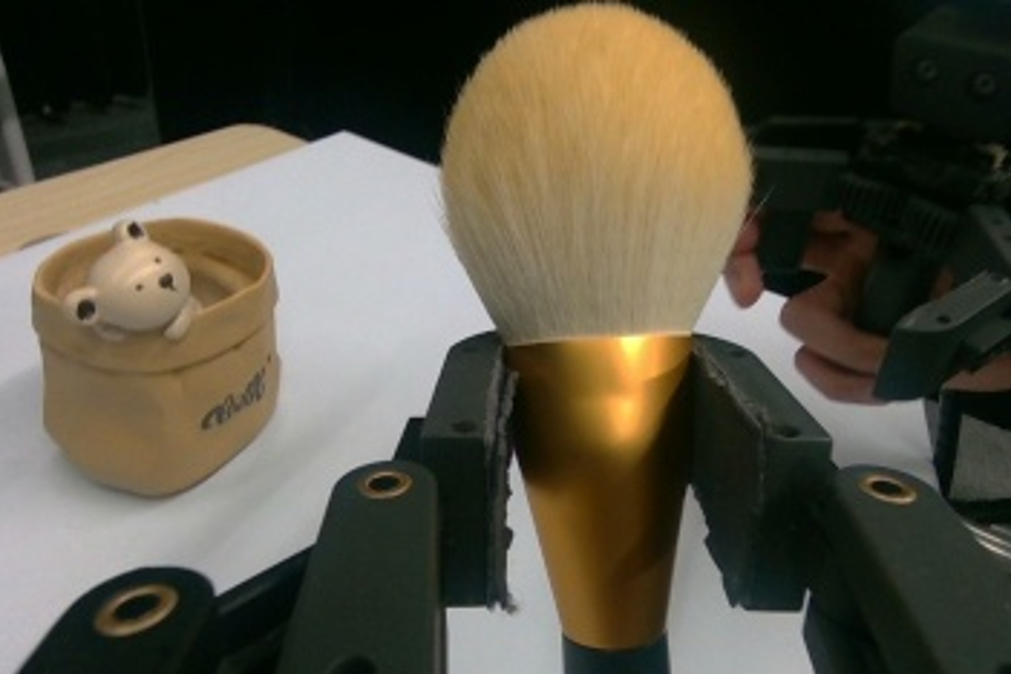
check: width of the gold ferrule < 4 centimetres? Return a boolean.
True

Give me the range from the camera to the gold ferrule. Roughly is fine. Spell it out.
Eight centimetres.

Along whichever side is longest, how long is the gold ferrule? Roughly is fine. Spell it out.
Four centimetres.

